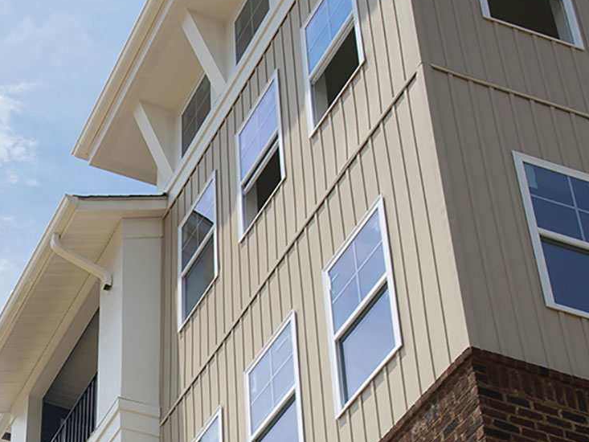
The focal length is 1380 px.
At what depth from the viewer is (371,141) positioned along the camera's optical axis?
14.2 meters

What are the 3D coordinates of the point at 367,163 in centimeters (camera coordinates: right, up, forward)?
(74, 59, 1410)

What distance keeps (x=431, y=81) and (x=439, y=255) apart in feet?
6.59

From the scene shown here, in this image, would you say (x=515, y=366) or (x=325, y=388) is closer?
(x=515, y=366)

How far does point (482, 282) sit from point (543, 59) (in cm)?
346

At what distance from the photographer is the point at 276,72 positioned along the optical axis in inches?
679

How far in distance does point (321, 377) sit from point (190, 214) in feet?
19.2

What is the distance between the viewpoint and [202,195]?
61.9 feet

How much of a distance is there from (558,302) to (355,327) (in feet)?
7.02

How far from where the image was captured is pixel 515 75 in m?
14.0

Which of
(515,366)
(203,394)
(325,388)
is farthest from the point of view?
(203,394)

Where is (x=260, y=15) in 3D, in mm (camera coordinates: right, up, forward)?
(-459, 2791, 18700)

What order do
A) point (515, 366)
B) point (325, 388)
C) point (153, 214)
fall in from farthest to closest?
point (153, 214) → point (325, 388) → point (515, 366)

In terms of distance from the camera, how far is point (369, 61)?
14.7 meters

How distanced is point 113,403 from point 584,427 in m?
8.38

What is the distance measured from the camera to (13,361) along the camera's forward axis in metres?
22.5

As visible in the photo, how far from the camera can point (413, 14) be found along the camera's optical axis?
1392 centimetres

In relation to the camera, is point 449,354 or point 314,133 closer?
point 449,354

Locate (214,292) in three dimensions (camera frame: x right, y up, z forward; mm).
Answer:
(-1007, -909, 17415)

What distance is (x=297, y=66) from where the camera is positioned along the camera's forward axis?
16545 millimetres

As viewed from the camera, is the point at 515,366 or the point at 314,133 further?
the point at 314,133

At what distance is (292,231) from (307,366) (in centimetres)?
192

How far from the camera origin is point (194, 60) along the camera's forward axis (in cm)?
2048
